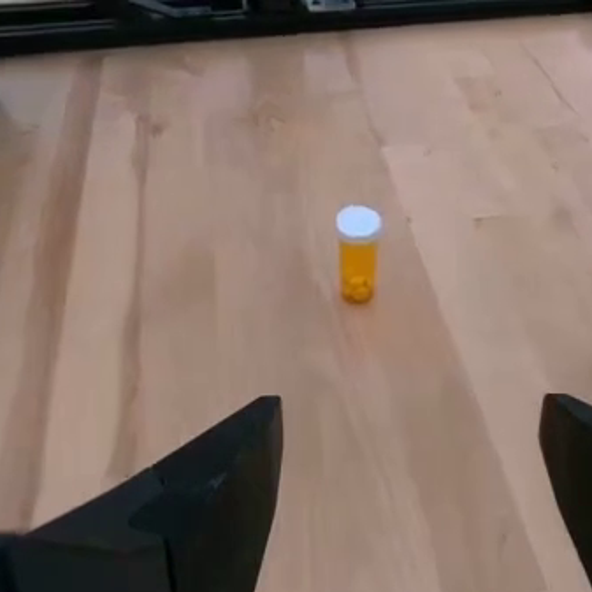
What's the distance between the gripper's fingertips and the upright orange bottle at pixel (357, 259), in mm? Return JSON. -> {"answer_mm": 230}
